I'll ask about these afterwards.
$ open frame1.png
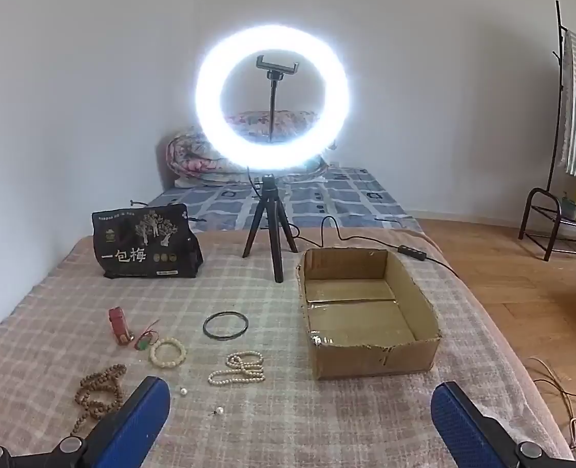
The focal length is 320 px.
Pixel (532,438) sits 23.1cm from the camera.
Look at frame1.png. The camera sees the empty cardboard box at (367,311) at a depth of 48.8cm.
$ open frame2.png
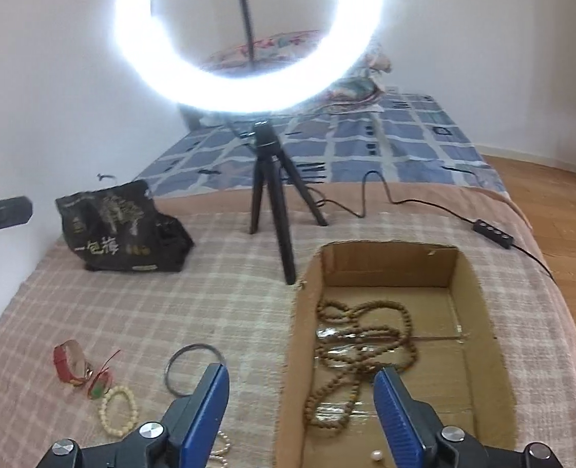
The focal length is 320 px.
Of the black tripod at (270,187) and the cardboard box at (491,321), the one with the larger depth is the black tripod.
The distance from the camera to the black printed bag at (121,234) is 44.6cm.
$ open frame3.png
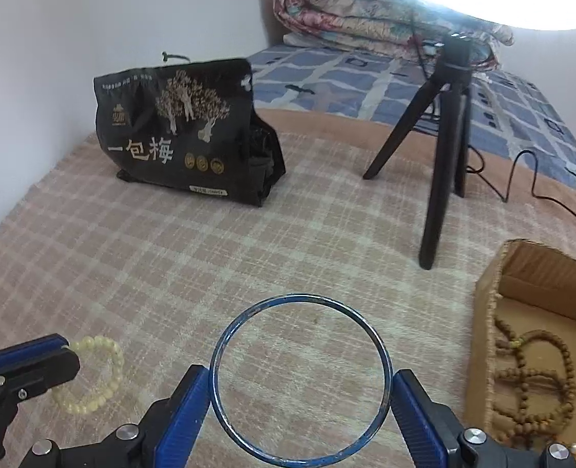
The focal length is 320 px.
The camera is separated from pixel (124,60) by 52.3cm.
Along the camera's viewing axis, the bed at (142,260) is 28.0cm out.
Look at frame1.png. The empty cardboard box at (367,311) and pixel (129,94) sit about 114.2cm from each other.
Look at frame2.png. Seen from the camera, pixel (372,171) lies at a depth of 66.3cm.
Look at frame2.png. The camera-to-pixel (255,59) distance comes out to 30.3cm.
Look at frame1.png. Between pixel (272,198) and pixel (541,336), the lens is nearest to pixel (272,198).
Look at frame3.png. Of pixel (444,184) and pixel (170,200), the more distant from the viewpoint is pixel (170,200).
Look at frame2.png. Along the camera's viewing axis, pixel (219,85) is 31.1cm out.
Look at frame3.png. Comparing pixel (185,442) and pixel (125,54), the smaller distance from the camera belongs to pixel (185,442).
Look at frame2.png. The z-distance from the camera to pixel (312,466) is 20.6cm.
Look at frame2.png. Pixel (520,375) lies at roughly 23.2cm from the camera.
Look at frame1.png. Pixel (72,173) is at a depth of 75.3cm.
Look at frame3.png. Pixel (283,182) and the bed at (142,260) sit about 17.1cm from each other.
